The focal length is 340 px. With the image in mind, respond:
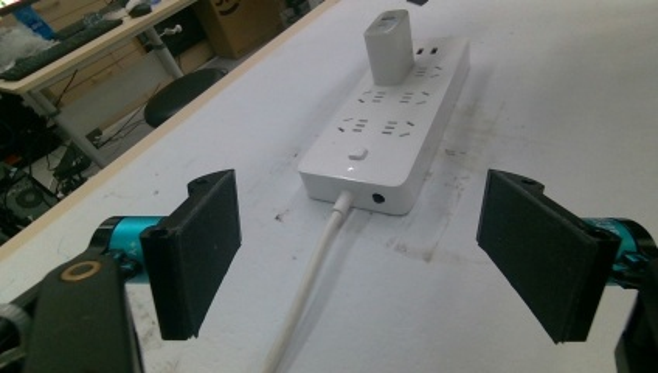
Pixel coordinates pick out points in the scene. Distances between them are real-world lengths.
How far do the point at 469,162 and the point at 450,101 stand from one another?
0.071 m

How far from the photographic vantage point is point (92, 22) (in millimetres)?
1501

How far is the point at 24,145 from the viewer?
2.353 m

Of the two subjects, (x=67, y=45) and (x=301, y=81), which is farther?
(x=67, y=45)

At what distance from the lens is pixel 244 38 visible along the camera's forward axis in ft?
9.674

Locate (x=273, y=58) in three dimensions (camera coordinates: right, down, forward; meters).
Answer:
(-0.086, -0.204, 0.537)

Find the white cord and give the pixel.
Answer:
(314, 272)

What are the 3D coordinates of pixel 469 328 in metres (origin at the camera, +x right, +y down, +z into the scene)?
(0.071, 0.072, 0.167)

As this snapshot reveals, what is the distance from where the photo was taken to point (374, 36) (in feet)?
0.920

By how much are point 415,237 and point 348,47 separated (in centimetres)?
36.0

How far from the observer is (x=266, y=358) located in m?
0.182

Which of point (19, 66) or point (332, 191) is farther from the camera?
point (19, 66)

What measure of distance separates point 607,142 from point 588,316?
223mm

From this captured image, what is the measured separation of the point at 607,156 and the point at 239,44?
3.119 meters

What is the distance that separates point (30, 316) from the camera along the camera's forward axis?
6.1cm

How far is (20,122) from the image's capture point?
2315 millimetres

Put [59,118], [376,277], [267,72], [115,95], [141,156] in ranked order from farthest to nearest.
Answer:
[115,95], [59,118], [267,72], [141,156], [376,277]

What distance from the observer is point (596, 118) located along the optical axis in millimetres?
250
